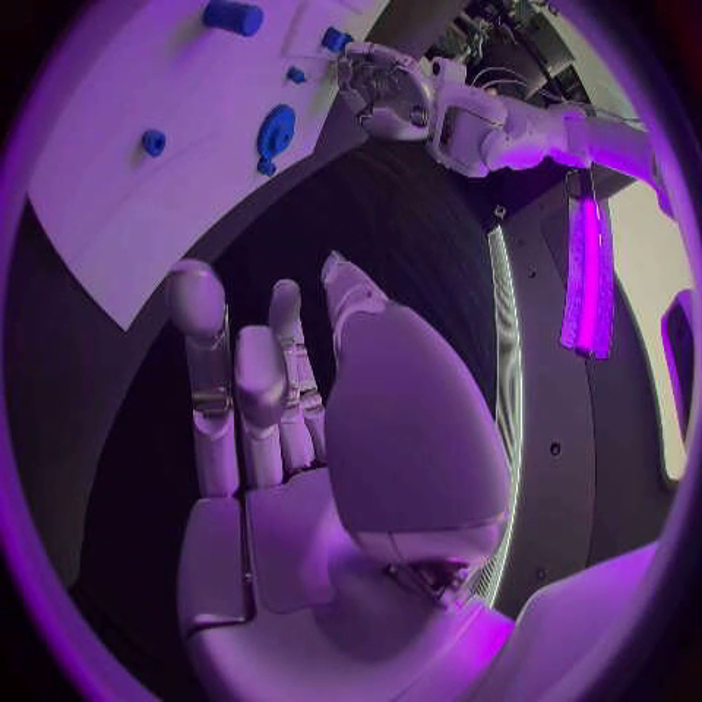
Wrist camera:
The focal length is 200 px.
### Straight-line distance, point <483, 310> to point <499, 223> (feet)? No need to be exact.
5

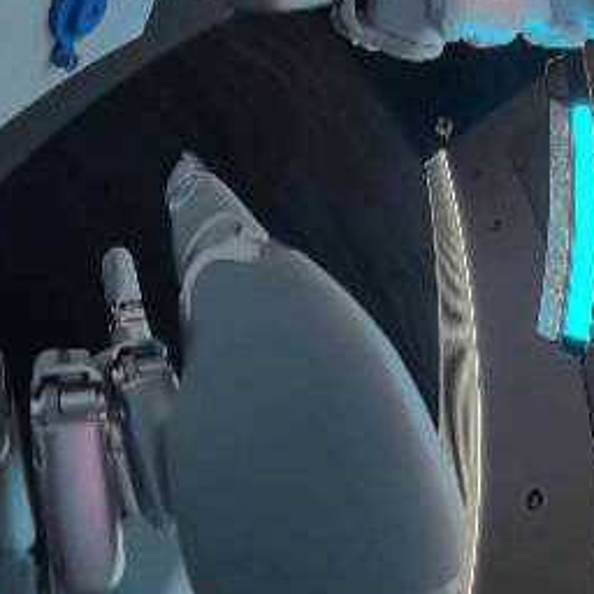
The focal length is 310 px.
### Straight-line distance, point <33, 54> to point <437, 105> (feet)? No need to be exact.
9

